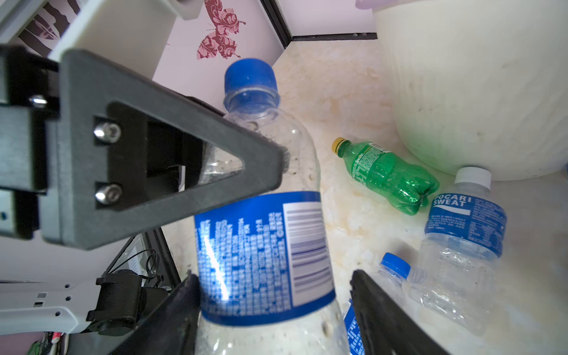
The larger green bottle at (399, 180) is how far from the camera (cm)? It's about 26 cm away.
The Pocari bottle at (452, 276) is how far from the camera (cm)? It's about 20 cm away.
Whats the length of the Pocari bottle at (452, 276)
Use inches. It's 6 in long.
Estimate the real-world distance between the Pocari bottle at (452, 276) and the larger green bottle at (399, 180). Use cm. Best guess: 11 cm.
